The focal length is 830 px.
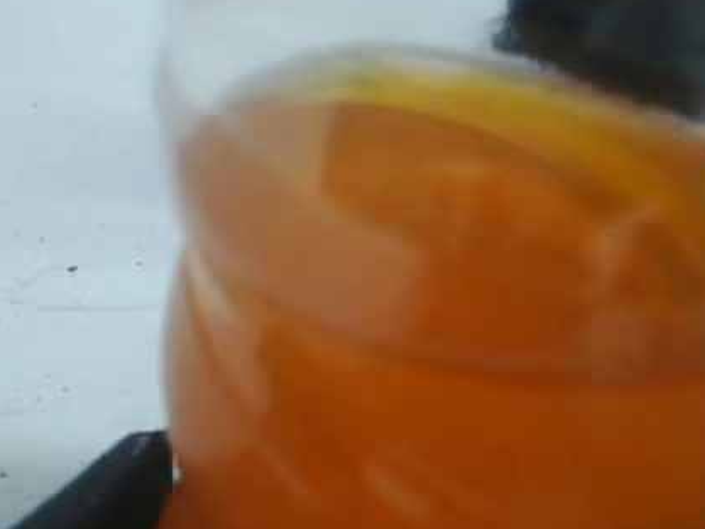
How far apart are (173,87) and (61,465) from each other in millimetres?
161

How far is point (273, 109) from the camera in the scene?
0.27m

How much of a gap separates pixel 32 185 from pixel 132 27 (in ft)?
0.40

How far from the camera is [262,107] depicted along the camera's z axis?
26.5 cm

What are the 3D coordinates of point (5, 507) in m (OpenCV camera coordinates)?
(-0.055, 0.039, 0.134)

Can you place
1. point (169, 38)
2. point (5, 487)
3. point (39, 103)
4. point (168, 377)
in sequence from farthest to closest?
point (169, 38)
point (39, 103)
point (168, 377)
point (5, 487)

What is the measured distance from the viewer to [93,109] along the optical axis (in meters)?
0.26

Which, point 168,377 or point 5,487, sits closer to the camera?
point 5,487

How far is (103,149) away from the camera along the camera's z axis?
235 mm

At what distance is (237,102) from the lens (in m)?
0.27

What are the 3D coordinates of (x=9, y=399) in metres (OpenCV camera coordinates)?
(-0.062, 0.024, 0.152)

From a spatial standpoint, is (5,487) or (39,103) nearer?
(5,487)

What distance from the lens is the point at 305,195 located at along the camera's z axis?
22.5 centimetres

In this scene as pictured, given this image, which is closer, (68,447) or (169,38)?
(68,447)

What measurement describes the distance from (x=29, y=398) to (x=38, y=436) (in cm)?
1.0

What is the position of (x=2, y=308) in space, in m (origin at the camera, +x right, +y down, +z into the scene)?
(-0.072, 0.009, 0.174)

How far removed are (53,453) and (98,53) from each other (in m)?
0.19

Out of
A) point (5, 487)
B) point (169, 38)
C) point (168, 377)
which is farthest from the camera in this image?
point (169, 38)

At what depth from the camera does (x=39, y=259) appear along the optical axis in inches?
7.43

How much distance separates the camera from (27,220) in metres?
0.20

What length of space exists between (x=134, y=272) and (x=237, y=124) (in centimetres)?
8.1

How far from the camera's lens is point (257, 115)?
261 mm

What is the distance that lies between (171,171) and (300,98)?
61 millimetres
